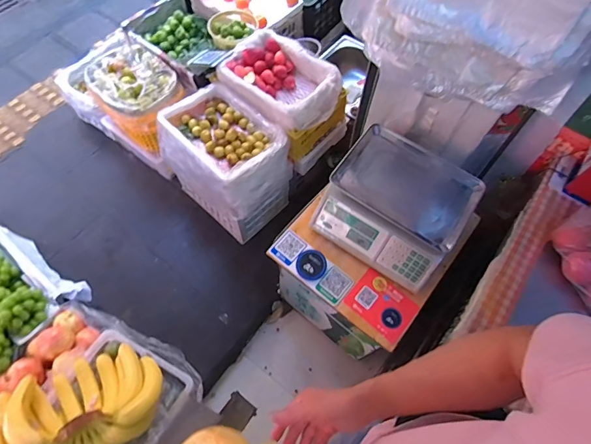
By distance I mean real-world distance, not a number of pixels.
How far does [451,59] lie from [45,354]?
52.83 inches

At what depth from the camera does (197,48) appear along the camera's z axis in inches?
63.27

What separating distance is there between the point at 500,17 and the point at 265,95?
85.7 centimetres

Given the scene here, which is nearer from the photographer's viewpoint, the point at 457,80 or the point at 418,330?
the point at 457,80

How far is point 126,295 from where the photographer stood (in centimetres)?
158.1

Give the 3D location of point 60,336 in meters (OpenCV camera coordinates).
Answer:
(-0.724, 0.353, 1.168)

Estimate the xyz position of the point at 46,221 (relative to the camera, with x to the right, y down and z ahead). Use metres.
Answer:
(-1.143, -0.001, 1.743)

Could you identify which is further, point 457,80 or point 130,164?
point 130,164

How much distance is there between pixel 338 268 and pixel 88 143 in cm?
159.8

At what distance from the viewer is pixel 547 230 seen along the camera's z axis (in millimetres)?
878

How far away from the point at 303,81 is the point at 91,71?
86.0cm

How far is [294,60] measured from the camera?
1454mm

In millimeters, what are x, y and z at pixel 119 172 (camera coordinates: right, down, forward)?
(-860, -241, 1856)

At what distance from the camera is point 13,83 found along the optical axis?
2.189 meters

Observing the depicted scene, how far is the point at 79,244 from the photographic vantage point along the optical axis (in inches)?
66.05

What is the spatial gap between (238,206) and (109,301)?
69.4 cm

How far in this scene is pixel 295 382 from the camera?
1.508 meters

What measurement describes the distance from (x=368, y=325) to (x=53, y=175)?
174.1 centimetres

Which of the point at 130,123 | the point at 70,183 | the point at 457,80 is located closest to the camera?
the point at 457,80

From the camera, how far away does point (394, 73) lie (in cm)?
82.8

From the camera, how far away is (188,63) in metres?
1.503

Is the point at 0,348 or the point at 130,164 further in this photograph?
the point at 130,164

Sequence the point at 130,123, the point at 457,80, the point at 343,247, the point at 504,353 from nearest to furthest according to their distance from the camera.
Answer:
the point at 504,353 < the point at 457,80 < the point at 343,247 < the point at 130,123
